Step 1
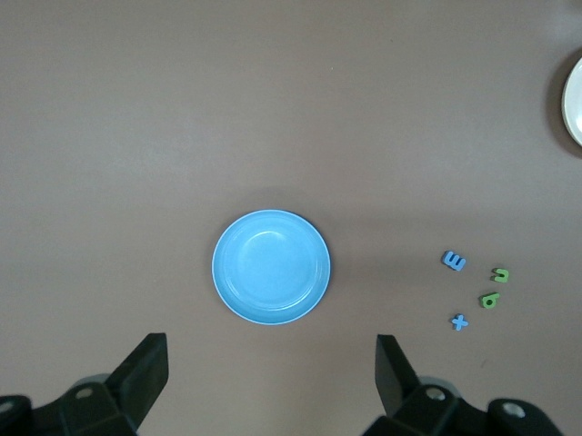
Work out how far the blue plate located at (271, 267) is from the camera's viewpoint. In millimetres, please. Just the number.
617
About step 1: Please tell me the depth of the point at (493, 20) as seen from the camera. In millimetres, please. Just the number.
590
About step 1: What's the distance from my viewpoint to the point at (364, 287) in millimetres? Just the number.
630
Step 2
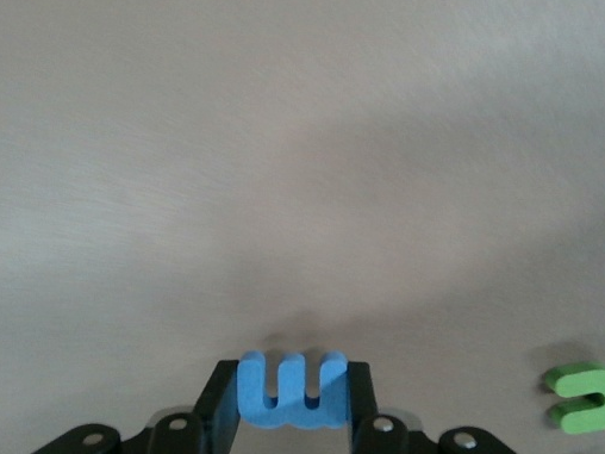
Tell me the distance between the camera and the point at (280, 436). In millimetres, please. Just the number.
178
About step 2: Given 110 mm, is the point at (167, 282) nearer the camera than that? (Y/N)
N.
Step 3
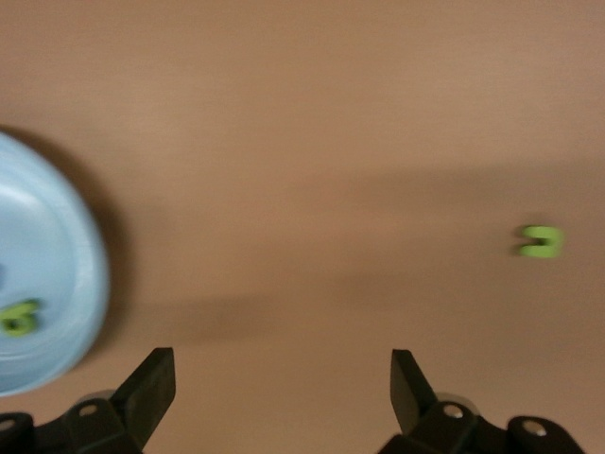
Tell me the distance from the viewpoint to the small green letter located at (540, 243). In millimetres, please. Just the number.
273
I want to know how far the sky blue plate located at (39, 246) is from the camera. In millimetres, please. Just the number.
268
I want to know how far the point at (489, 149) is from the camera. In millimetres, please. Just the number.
260
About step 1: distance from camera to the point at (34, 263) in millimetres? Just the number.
609
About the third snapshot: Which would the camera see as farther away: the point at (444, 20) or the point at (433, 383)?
point at (433, 383)
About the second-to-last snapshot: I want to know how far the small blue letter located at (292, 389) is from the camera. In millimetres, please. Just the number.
150
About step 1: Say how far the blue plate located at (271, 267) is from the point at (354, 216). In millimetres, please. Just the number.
170
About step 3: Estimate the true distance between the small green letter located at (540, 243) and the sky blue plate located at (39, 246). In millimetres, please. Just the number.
373
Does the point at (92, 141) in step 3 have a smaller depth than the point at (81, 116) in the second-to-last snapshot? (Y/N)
N.
